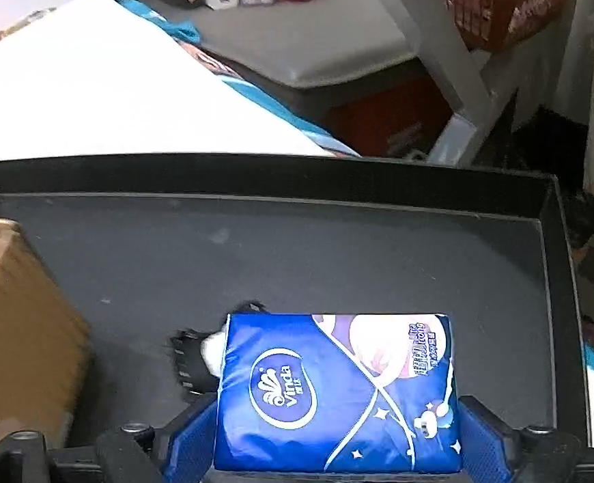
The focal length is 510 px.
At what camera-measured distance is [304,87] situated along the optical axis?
0.460 meters

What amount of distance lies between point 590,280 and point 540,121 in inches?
11.55

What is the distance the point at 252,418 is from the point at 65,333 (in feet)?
0.443

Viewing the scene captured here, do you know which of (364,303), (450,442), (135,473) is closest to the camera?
(135,473)

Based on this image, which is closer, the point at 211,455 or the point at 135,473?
the point at 135,473

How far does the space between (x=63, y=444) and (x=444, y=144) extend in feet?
1.857

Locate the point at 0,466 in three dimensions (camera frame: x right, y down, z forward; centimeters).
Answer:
(-5.7, 4.0, 7.7)

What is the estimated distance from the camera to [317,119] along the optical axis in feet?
1.595

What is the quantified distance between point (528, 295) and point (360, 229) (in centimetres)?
10.1

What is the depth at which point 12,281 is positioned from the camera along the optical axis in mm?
185

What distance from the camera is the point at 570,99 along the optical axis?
26.41 inches

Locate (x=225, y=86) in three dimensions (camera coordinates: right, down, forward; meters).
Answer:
(-0.061, -0.131, 0.414)

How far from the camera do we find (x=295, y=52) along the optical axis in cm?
51.6

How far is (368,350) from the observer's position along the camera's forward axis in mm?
129

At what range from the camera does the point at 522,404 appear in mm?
211

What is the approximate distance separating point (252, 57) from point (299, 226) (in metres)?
0.290

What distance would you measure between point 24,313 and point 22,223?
176 mm

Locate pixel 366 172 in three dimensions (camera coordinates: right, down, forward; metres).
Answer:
(0.039, -0.040, 0.287)

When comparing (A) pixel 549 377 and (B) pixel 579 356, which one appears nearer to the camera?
(B) pixel 579 356

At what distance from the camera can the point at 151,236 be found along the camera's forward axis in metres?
0.309

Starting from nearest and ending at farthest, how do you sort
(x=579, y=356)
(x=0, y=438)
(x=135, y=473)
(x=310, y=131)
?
1. (x=135, y=473)
2. (x=0, y=438)
3. (x=579, y=356)
4. (x=310, y=131)

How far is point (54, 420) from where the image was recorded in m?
0.205

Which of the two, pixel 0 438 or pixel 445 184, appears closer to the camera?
pixel 0 438
